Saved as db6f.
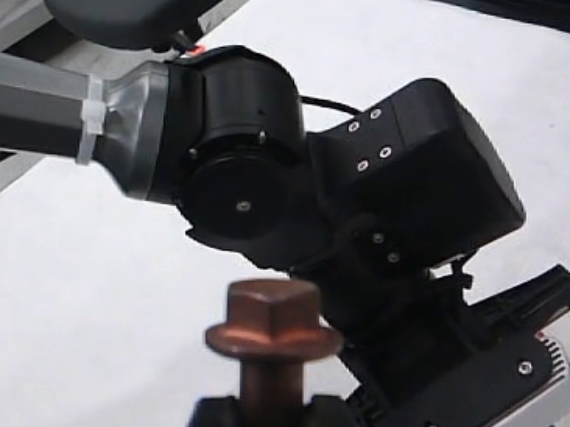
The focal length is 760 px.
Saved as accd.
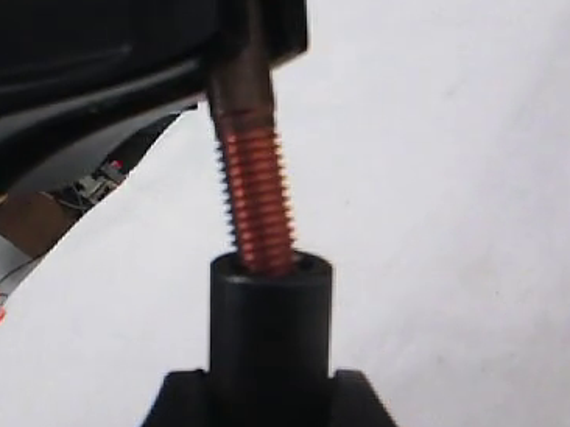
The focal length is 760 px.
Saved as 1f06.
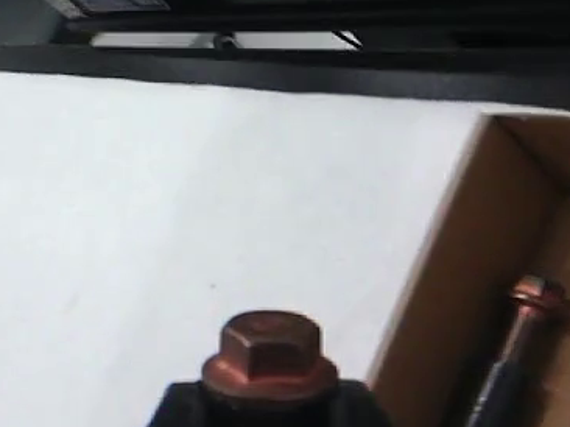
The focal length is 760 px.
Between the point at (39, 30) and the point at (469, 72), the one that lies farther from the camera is the point at (39, 30).
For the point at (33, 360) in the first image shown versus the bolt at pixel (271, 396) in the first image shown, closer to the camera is the bolt at pixel (271, 396) in the first image shown.
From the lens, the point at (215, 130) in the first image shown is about 29.2 centimetres away.
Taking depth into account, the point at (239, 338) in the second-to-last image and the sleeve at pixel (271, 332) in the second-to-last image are 0.5 centimetres apart.
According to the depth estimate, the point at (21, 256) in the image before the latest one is 251.8 centimetres from the camera.
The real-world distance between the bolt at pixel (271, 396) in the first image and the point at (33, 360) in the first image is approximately 55.0 centimetres.
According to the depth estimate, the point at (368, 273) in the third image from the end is 32.0 centimetres from the camera.
